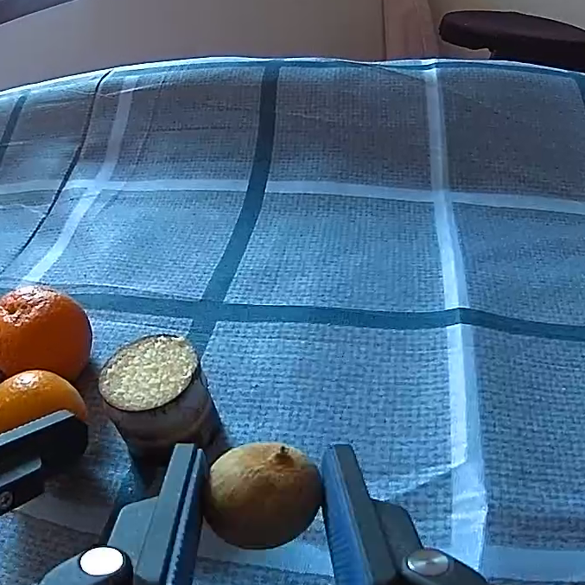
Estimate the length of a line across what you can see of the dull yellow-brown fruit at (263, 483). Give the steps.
Actual size ≈ 2.4 cm
Endpoints: (263, 442), (263, 548)
Size in pixels = 548 - 442 = 106 px
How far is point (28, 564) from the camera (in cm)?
14.5
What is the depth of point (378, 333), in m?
0.21
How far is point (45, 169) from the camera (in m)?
0.34
